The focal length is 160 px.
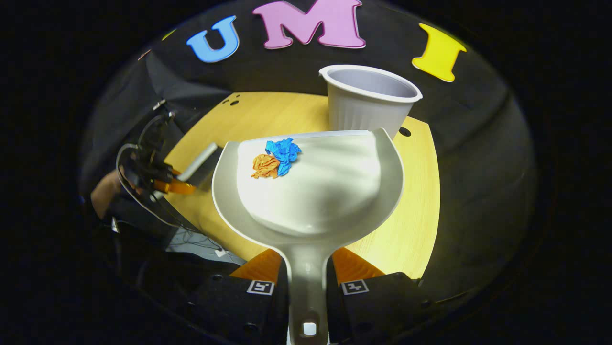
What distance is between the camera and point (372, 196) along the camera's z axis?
0.158m

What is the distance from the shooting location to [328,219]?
0.157 m

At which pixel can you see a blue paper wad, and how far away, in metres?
(284, 149), 0.189 metres

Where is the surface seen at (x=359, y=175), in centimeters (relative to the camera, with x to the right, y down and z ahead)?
(6.2, -0.2, 17.3)

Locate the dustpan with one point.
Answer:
[315, 192]

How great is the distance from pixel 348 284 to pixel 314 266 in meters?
0.037

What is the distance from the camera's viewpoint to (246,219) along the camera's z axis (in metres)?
0.150

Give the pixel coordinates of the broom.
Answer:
[198, 163]

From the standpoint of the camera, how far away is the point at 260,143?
204 millimetres

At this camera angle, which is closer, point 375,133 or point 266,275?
point 266,275

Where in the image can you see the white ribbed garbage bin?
(368, 103)

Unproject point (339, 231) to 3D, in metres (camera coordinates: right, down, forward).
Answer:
(0.033, 0.063, 0.142)

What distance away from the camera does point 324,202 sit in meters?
0.166

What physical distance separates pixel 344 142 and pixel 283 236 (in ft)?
0.468

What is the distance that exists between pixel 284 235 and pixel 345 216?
0.067m

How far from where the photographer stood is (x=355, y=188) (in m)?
0.168

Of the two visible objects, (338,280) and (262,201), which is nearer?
(338,280)

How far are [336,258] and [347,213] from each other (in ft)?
0.208

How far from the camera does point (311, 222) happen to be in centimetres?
15.7

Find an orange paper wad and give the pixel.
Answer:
[266,166]

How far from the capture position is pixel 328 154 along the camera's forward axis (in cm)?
18.6
